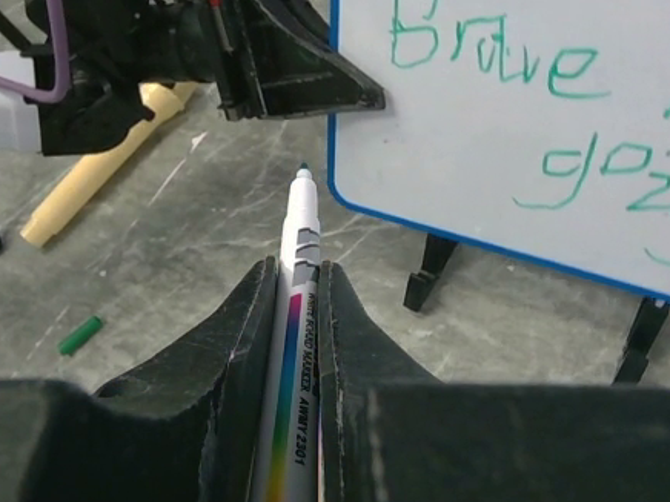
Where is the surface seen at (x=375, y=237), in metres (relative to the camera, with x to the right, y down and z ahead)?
(0.034, -0.012, 0.511)

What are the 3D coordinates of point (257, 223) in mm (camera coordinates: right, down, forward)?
(-71, -26, 549)

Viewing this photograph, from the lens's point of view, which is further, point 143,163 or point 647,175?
point 143,163

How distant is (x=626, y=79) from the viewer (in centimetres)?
30.6

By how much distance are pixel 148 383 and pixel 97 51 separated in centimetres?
38.1

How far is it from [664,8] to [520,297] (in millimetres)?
232

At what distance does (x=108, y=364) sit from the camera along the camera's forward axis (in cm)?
52.8

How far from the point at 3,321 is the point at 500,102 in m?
0.502

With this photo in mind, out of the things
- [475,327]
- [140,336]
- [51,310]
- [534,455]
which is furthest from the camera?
[51,310]

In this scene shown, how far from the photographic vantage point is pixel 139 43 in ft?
1.325

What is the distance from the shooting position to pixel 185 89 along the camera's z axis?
0.614 meters

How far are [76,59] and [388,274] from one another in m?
0.282

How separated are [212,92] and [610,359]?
456mm

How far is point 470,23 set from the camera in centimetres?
32.4

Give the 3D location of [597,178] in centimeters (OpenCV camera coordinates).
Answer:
(14.9, -4.2, 34.5)

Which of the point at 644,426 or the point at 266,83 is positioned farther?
the point at 266,83

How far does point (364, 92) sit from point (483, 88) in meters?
0.072

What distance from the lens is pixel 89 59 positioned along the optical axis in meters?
0.400

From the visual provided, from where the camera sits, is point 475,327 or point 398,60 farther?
point 475,327

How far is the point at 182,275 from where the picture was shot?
0.546 metres

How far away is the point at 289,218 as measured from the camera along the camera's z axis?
0.537 ft

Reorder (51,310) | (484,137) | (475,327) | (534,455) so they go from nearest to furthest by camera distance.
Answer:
(534,455) < (484,137) < (475,327) < (51,310)

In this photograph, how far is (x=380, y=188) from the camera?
41.7 centimetres
